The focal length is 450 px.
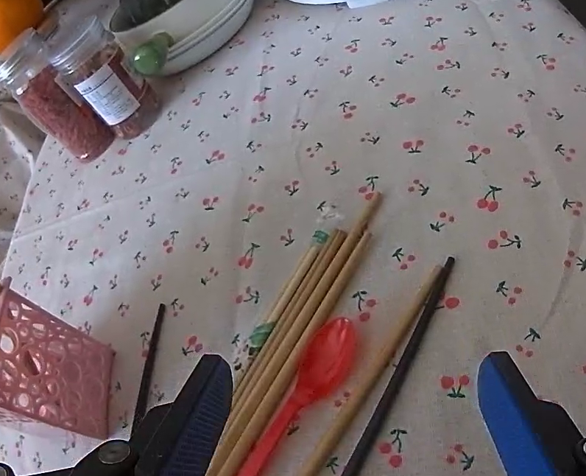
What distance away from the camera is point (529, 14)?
0.967 ft

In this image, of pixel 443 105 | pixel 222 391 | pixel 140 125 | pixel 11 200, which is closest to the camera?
pixel 222 391

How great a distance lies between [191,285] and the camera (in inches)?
11.65

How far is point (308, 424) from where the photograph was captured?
214 millimetres

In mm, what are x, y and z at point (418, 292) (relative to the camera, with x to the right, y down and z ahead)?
(64, 28, 225)

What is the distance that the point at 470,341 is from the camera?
20.1cm

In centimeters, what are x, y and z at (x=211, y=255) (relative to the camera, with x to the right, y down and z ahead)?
(-5.5, 1.1, 30.3)

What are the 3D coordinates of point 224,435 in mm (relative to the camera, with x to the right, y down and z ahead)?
(-39, 104, 223)

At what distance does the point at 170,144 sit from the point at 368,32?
0.647 ft

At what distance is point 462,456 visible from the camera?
17.4 cm

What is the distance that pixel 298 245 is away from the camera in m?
0.28

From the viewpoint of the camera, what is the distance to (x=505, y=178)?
23.6 cm

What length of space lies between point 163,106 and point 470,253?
329mm

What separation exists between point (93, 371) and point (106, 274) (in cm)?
9.0

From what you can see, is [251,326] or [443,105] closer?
[251,326]

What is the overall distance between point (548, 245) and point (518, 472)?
0.16m

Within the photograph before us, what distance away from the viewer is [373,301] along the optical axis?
0.770ft

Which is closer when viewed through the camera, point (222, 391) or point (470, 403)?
point (222, 391)

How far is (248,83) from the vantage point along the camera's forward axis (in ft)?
1.26

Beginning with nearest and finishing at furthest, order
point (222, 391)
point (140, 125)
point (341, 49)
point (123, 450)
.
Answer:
point (123, 450), point (222, 391), point (341, 49), point (140, 125)

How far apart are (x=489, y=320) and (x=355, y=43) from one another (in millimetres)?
261

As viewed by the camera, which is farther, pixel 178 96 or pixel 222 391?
pixel 178 96

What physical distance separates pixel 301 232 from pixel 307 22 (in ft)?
0.78
